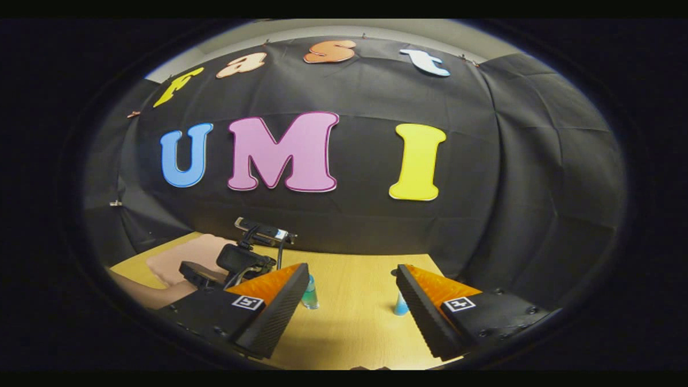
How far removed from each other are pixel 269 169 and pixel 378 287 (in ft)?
1.737

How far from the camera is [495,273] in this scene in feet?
1.623

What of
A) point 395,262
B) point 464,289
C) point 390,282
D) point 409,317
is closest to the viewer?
point 464,289

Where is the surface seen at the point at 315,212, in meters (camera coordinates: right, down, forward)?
(-0.092, 0.068, 0.583)

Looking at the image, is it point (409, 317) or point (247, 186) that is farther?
point (247, 186)

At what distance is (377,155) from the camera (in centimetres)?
53.8

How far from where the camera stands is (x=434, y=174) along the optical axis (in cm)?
55.5

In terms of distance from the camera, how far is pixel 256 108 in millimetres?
502

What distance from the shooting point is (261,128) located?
0.511 metres

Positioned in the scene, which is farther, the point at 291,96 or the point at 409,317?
the point at 291,96

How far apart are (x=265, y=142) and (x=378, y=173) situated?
0.373m

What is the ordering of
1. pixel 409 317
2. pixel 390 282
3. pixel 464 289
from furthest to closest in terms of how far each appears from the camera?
1. pixel 390 282
2. pixel 409 317
3. pixel 464 289

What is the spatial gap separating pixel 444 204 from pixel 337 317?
1.765 ft

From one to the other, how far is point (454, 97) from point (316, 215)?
0.706 meters

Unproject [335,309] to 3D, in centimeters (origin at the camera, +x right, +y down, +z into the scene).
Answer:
(-2.5, 33.1, 37.2)

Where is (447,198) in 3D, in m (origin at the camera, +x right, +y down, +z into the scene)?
(0.368, 0.017, 0.578)

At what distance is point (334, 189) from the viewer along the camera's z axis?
559 millimetres

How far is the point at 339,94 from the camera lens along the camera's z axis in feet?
1.645

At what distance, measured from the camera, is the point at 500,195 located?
554mm

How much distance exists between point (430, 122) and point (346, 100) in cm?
28.6

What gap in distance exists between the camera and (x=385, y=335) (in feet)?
0.914

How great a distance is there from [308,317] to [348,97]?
2.321 feet
